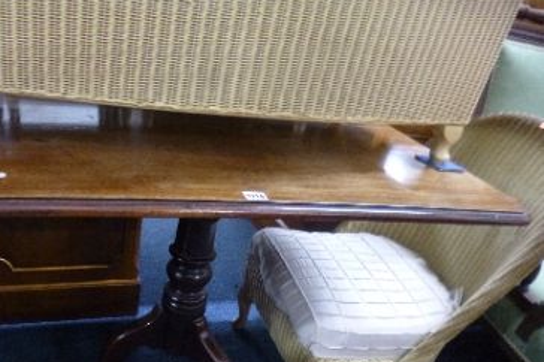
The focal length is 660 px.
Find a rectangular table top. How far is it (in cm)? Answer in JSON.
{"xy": [186, 172], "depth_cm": 111.0}
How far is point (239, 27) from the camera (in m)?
1.003
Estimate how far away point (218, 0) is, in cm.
97.5
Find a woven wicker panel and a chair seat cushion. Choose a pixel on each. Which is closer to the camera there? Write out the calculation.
Woven wicker panel: at (217, 51), depth ≈ 101.6 cm
Chair seat cushion: at (351, 292), depth ≈ 153.4 cm
Comparison: 101.6 < 153.4
Closer to the camera: woven wicker panel
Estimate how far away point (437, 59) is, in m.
1.078
